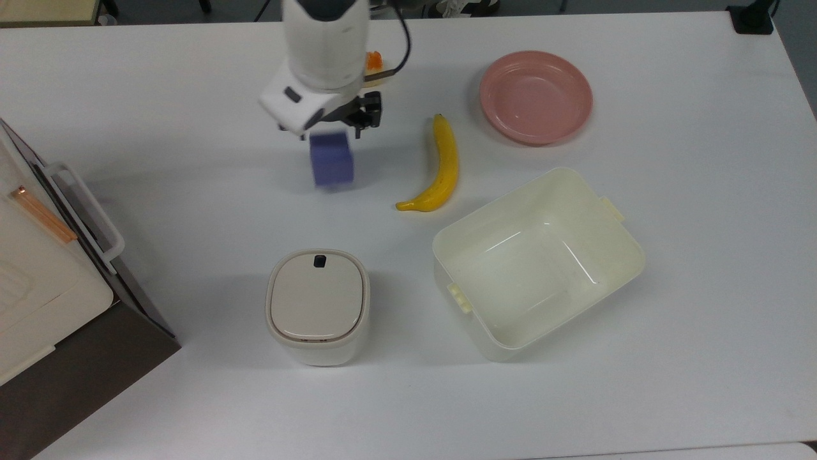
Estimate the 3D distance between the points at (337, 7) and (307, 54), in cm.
6.8
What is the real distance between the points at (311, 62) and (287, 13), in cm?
5.8
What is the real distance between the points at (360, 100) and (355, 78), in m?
0.125
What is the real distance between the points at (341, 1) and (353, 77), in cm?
12.1
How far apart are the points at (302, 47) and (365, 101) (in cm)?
20.7
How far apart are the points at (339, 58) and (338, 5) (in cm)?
6.5
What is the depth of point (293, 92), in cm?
63.8
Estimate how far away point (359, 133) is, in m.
0.848
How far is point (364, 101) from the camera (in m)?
0.760
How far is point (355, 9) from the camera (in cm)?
52.4
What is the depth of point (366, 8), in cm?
54.0
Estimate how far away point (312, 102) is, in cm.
63.7
